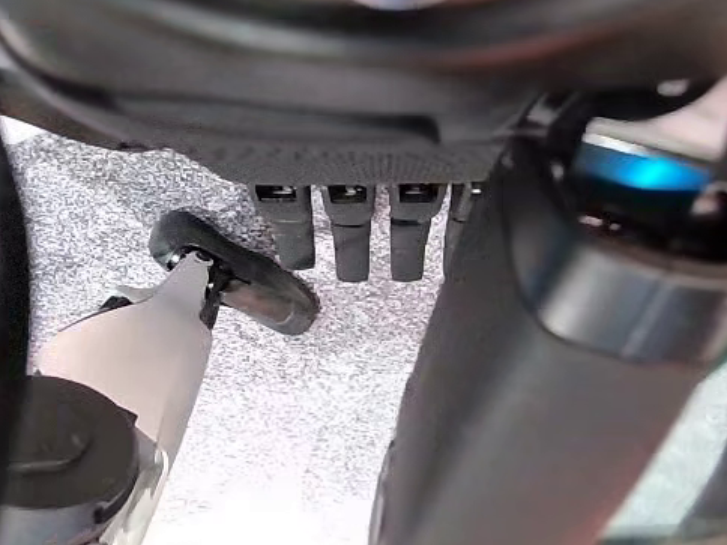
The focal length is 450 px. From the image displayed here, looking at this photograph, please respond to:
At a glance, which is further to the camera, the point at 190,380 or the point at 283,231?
the point at 190,380

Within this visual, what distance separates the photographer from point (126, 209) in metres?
0.538

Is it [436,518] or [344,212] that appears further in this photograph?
[344,212]

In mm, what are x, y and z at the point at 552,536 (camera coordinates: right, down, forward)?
(27, 38, 63)

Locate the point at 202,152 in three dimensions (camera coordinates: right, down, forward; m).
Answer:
(-0.025, -0.019, 0.073)

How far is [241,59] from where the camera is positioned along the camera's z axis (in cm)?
5.0

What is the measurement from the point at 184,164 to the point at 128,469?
389mm

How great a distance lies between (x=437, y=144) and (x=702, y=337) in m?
0.038

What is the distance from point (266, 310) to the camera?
20.83 inches

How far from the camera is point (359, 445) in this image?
63.1cm

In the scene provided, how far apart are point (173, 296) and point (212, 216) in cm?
18.1

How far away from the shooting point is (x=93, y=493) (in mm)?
196

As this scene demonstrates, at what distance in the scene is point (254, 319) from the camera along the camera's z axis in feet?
1.756

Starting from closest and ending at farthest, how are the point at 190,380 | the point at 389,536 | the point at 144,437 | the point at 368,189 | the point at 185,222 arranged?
the point at 389,536 < the point at 368,189 < the point at 144,437 < the point at 190,380 < the point at 185,222

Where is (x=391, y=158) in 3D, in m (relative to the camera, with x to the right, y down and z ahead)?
(0.004, -0.017, 0.071)

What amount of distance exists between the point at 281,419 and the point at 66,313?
306 millimetres

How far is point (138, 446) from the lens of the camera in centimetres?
22.7

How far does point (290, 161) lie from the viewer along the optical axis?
0.075 metres

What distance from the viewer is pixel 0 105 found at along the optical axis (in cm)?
6.4

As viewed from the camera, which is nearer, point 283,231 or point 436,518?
point 436,518

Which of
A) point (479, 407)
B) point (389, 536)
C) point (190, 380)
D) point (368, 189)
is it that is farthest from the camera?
point (190, 380)

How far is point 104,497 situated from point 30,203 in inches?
18.36

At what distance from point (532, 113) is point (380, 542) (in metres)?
0.076
